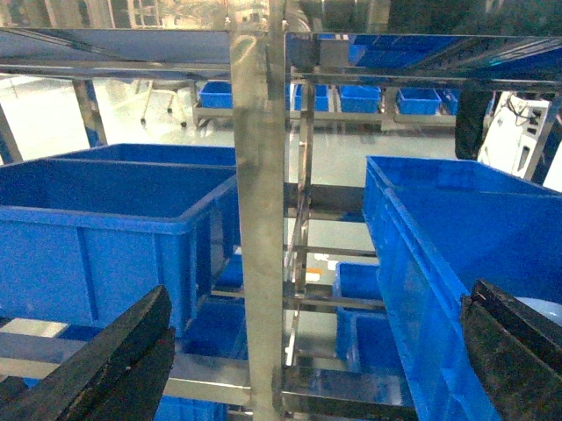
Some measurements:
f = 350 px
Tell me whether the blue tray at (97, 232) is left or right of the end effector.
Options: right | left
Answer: left
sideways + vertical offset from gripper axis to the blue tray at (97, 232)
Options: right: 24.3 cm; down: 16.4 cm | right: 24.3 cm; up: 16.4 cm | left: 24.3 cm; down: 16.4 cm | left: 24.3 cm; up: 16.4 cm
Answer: left: 24.3 cm; down: 16.4 cm
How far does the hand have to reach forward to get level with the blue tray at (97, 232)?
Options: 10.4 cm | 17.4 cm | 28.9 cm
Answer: 28.9 cm
